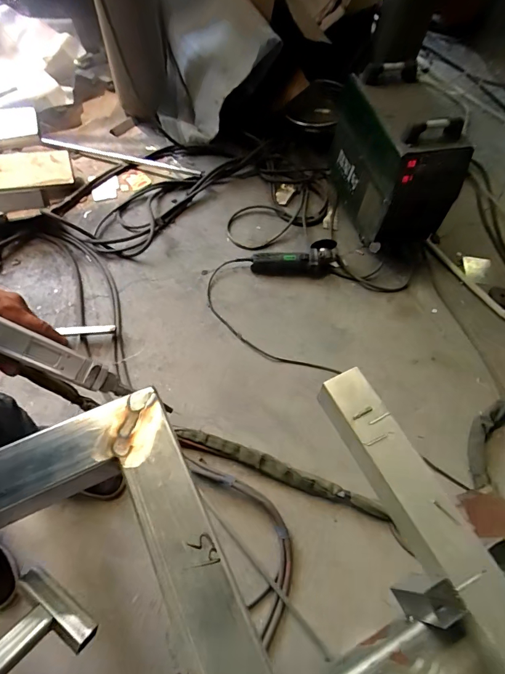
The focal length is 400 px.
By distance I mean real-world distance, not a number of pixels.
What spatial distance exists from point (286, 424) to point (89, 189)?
113.1 centimetres

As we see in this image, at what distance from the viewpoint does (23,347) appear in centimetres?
43.2

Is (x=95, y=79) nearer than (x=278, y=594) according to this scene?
No

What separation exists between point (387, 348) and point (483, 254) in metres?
0.622

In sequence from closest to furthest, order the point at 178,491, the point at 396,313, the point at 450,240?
the point at 178,491 → the point at 396,313 → the point at 450,240

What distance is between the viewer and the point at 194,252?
1374 mm

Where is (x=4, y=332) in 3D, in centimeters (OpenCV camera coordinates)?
(-26.2, -0.5, 42.1)

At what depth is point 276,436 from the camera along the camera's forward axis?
109.6 centimetres

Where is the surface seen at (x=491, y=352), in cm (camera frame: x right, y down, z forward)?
(73.9, 4.7, 123.3)

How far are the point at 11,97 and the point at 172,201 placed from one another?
86.7 centimetres

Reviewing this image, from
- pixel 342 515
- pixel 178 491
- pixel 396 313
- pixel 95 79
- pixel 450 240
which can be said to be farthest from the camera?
pixel 95 79

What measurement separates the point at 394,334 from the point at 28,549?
3.701 feet

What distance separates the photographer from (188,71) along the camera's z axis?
5.254 ft

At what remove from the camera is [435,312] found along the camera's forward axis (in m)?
1.311

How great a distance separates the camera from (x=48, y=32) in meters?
1.781

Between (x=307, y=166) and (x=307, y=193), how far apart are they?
5.65 inches

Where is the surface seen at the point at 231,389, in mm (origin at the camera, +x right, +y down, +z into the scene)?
(-60, 152, 1149)

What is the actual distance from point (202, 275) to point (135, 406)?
1027mm

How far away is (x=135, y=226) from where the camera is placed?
1416 mm

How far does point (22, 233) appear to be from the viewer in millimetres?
1364

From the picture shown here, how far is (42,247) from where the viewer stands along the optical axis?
1343 mm

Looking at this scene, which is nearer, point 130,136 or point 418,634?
point 418,634

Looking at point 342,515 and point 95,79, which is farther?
point 95,79
